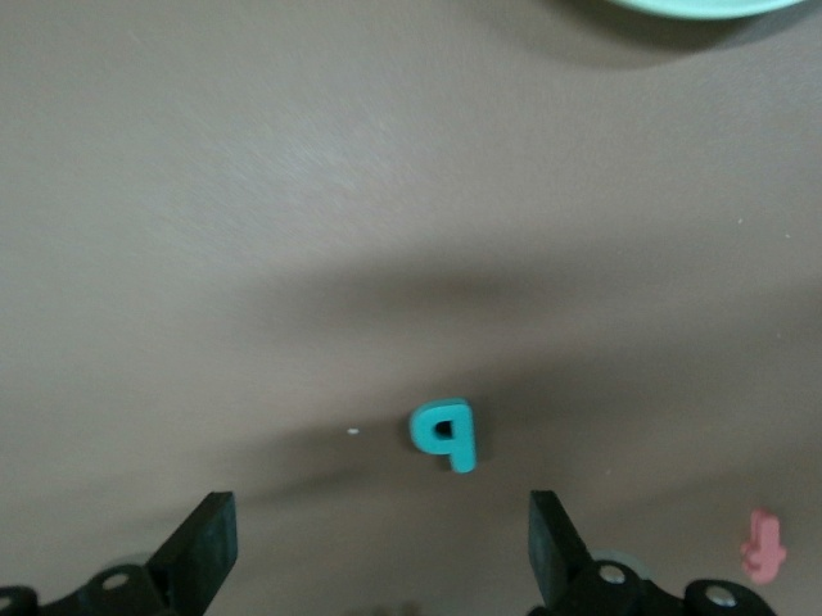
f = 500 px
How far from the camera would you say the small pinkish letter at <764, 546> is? Approx. 23.5 cm.
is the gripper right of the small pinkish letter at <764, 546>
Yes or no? No.
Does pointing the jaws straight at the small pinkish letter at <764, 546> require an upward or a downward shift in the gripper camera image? Down.
